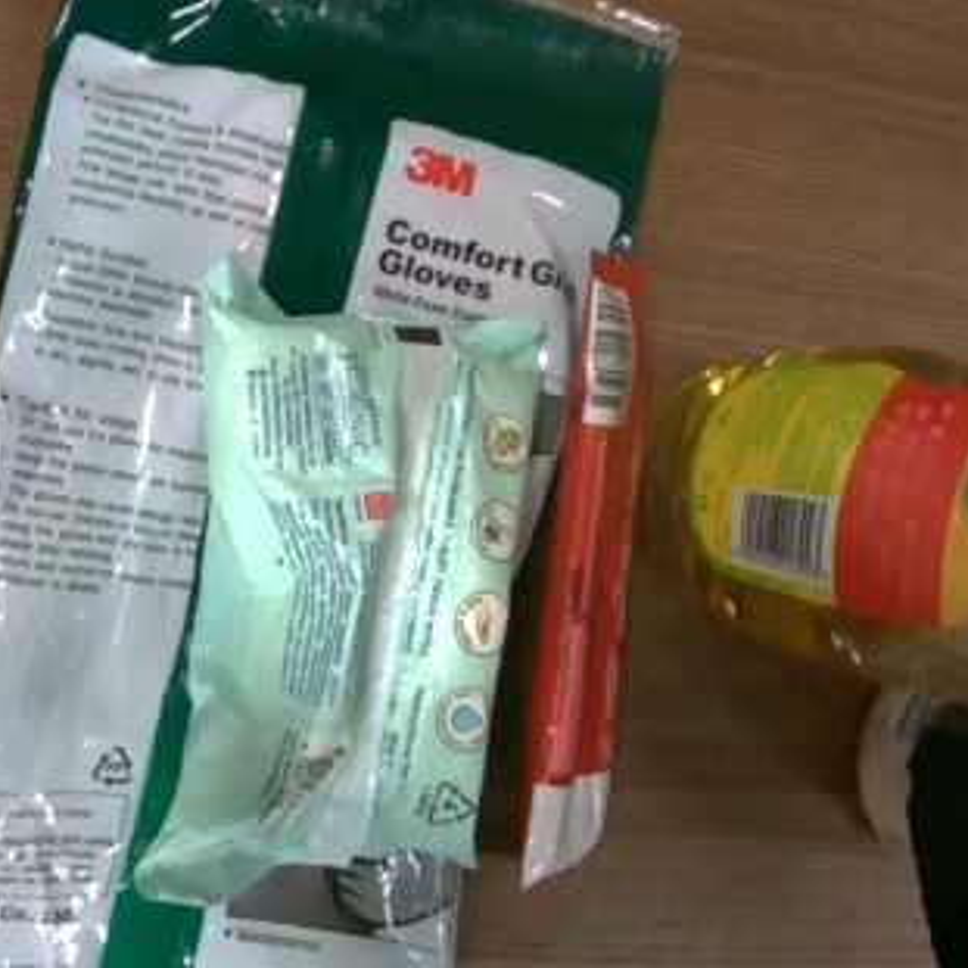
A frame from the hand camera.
Q: How far does the slim red packet extend at its longest, in centimetres? A rough figure will do.
A: around 14 cm
Q: Is it the pale green wipes pack at (371,412) or the slim red packet that's closer to the camera?
A: the pale green wipes pack
